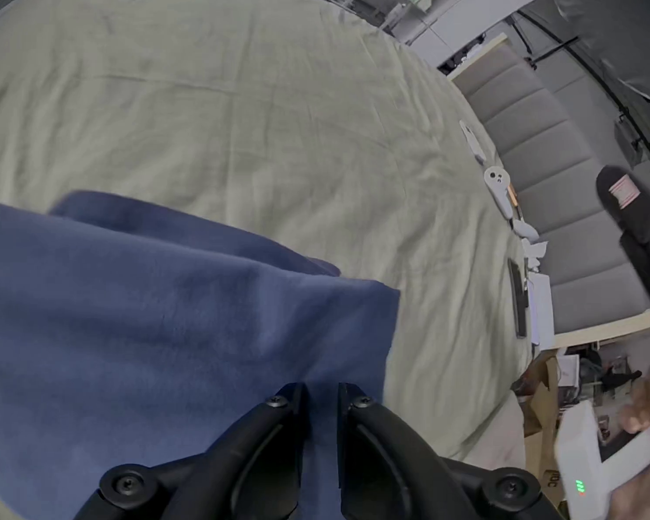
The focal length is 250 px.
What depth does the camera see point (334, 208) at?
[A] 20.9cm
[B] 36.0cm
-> A
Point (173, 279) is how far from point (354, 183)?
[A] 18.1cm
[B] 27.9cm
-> A
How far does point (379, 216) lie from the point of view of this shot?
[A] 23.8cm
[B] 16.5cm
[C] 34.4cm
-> A
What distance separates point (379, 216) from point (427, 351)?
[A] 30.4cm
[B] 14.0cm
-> B
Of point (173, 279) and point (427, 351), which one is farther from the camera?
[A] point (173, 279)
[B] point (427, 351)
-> B
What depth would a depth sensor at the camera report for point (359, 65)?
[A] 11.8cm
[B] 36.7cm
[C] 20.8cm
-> B
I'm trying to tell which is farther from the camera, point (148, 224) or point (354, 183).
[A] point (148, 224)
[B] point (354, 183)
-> B
